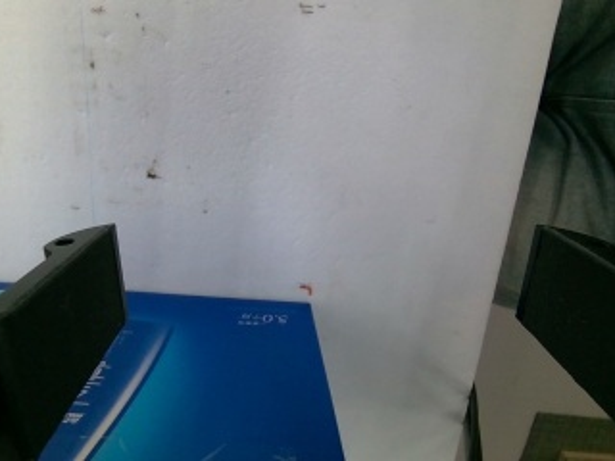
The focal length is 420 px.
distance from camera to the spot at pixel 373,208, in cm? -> 29.6cm
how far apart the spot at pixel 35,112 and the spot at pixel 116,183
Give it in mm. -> 66mm
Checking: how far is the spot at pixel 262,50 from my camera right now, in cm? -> 26.0cm
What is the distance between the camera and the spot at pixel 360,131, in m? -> 0.281m
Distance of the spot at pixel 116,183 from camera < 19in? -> Yes
